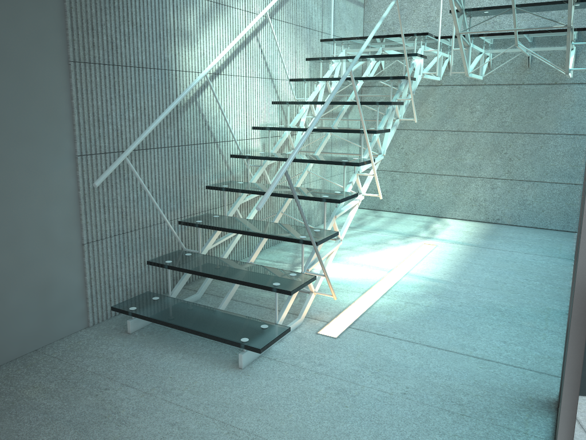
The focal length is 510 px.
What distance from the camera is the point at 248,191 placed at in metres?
2.73

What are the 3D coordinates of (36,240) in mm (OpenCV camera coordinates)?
(-1075, 161, 2125)

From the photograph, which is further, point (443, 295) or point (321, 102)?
point (321, 102)

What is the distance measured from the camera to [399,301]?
8.95 feet

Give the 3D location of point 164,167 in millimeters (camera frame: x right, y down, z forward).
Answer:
(-688, -189, 2715)

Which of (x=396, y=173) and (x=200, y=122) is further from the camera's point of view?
(x=396, y=173)

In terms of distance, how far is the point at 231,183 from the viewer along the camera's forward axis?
2949 millimetres

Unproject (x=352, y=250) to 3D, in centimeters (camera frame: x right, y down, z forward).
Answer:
(43, 35, 368)

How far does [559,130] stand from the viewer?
4.17 m

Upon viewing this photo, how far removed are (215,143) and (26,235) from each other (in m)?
1.27

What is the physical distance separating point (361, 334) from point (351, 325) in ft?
0.32

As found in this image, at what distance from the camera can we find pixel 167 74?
2680 mm

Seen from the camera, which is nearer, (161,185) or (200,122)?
(161,185)

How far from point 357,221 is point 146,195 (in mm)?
2402

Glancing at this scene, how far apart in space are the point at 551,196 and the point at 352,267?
2095 mm

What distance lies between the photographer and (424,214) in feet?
15.9

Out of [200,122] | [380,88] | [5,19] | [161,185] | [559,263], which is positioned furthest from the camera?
[380,88]

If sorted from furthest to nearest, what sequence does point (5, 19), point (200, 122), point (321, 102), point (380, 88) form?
point (380, 88) → point (321, 102) → point (200, 122) → point (5, 19)

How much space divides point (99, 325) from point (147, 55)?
4.38 ft

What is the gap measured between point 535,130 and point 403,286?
2.19 m

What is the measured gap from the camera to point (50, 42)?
2.09 metres

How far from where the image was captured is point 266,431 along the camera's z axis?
64.6 inches

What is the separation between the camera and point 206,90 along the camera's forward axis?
9.73ft
